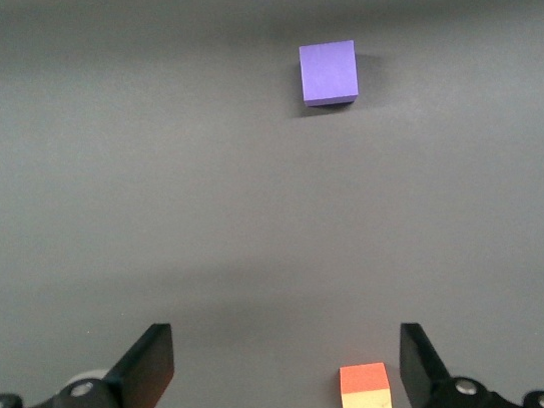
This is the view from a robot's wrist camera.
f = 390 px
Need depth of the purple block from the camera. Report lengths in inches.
approx. 17.0 inches
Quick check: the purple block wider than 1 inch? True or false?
true
